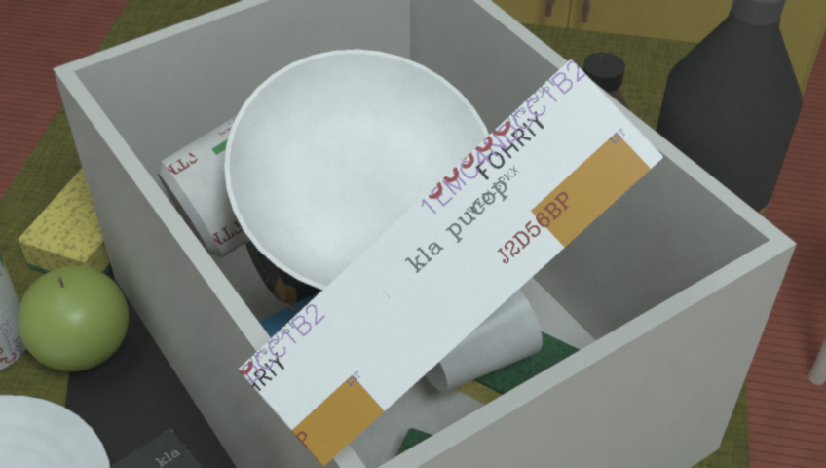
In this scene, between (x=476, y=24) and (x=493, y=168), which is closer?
(x=493, y=168)

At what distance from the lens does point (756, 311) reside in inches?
26.13

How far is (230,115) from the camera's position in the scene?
85.0 cm

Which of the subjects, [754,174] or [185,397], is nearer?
[754,174]

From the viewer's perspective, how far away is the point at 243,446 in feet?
2.38

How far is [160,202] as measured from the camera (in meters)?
0.66

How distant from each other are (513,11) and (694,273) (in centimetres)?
119.5

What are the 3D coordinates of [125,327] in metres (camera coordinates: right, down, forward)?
(-0.220, 0.071, 0.824)

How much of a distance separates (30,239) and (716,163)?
54.5 centimetres

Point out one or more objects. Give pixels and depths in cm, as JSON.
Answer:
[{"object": "box", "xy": [450, 261], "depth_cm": 48.4}]

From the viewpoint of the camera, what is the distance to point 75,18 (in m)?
2.62

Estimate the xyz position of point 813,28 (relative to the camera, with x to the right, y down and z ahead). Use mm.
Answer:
(625, -320, 1684)

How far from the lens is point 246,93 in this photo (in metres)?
0.85

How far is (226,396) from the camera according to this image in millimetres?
701

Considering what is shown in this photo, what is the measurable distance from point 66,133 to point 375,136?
41.5 cm

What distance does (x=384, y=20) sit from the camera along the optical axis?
88.3 cm

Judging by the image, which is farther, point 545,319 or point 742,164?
point 545,319

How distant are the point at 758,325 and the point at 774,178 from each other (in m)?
0.11
